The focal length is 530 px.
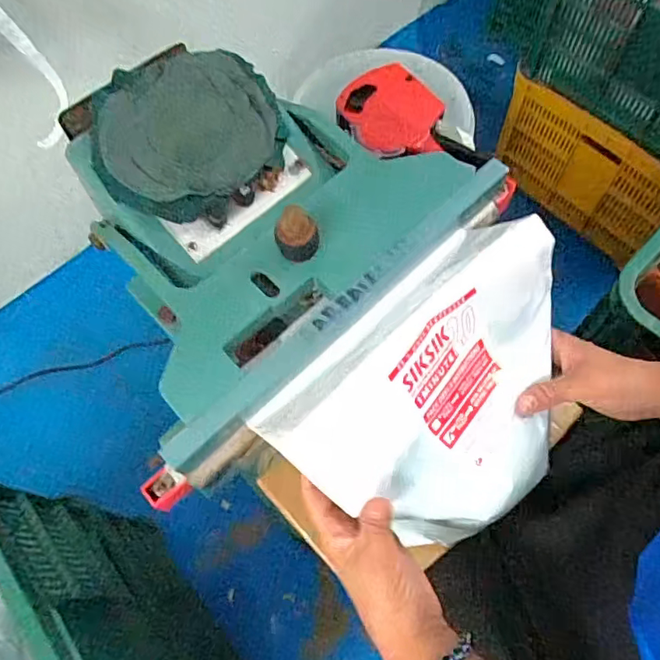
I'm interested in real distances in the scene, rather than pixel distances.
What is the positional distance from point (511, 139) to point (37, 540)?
3.889 ft

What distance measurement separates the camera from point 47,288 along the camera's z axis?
48.08 inches

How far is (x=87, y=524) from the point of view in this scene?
2.487 feet

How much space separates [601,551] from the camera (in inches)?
16.27

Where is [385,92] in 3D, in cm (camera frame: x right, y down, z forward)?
(7.4, -31.8, 70.2)

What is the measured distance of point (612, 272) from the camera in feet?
3.823

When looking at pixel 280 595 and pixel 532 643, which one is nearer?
pixel 532 643

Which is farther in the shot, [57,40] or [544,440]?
[57,40]

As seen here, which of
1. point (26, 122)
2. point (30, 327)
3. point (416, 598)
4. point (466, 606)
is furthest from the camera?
point (30, 327)

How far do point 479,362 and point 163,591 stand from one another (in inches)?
27.49

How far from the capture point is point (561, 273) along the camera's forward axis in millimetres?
1202

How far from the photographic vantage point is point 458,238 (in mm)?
470

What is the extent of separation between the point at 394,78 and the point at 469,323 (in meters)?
0.466

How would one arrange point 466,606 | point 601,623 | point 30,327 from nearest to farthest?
point 601,623, point 466,606, point 30,327

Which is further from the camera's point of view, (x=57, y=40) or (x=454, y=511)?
(x=57, y=40)

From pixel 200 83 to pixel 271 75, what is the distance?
1.361 metres

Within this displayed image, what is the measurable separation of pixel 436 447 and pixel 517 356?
106 mm

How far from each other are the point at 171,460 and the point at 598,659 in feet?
1.061

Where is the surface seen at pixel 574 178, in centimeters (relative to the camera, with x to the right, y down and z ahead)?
(54.4, -33.7, 116.9)

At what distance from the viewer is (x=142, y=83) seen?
0.439m

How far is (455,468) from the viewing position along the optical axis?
0.392 m

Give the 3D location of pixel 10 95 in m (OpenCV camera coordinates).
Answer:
(-0.534, -0.392, 0.879)

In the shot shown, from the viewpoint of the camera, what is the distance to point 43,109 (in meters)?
0.908
